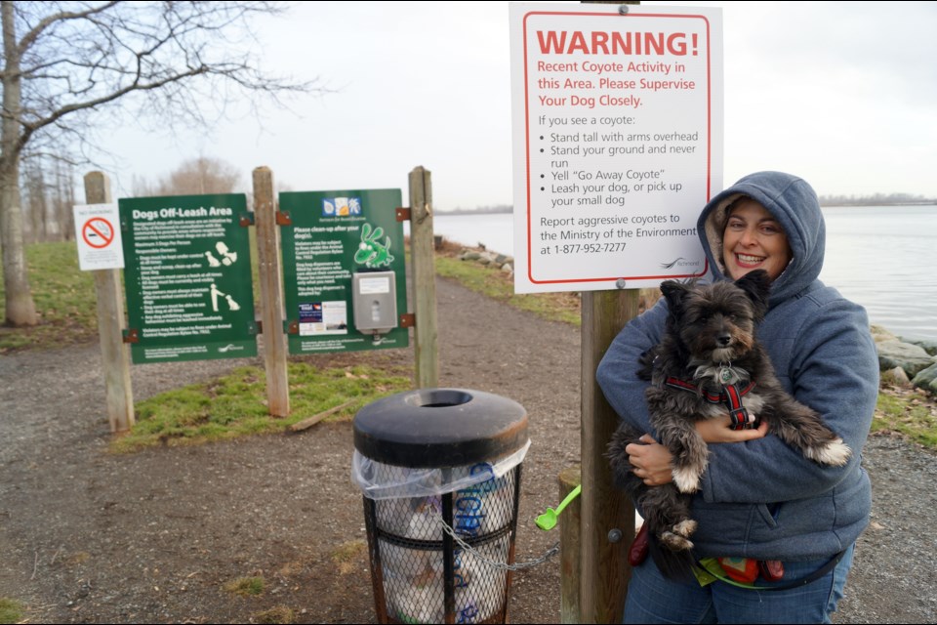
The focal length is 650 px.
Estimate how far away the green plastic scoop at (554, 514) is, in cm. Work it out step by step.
Edges: (536, 526), (581, 490)
Real size ≈ 26.6 cm
Size in pixels = √((581 − 536)² + (526 − 490)²) = 58 px
Distance = focal length × real size / size in pixels = 650 × 26.6 / 58 = 298.1 cm
